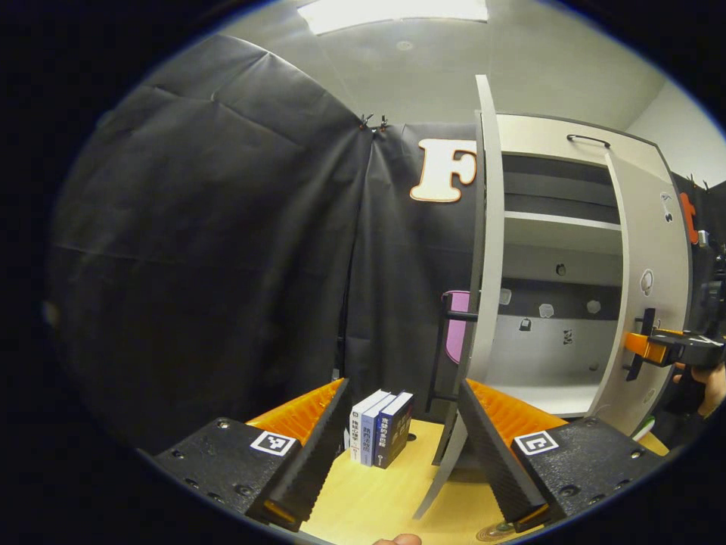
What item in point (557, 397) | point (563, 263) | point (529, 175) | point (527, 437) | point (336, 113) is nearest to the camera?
point (527, 437)

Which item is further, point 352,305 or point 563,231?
point 352,305

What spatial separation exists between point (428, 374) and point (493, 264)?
2.184ft

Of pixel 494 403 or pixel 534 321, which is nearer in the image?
pixel 494 403

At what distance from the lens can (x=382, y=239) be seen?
0.772 m

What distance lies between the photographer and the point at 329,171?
2.098 ft

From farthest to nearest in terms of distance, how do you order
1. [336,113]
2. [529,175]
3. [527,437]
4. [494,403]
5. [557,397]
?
[336,113]
[529,175]
[557,397]
[494,403]
[527,437]

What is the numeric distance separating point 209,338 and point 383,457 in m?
0.509

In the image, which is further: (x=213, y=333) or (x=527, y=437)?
(x=213, y=333)

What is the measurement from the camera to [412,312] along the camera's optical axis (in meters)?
0.730

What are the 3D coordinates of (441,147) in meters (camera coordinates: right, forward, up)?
(0.255, 0.717, 0.507)

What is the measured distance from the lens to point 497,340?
57.7 centimetres

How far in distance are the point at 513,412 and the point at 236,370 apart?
535mm

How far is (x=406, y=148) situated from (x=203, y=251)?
2.548ft

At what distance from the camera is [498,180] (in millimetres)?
156

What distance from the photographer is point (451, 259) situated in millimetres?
688

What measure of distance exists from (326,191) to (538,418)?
27.11 inches

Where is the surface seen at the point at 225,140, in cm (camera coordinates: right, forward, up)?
(-29.8, 36.5, 30.0)

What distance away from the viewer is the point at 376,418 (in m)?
0.445

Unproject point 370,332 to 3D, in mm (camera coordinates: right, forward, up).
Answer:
(21, 735, -213)

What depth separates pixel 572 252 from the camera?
1.607ft

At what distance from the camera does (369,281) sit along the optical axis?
0.741 meters

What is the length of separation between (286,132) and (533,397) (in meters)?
0.926
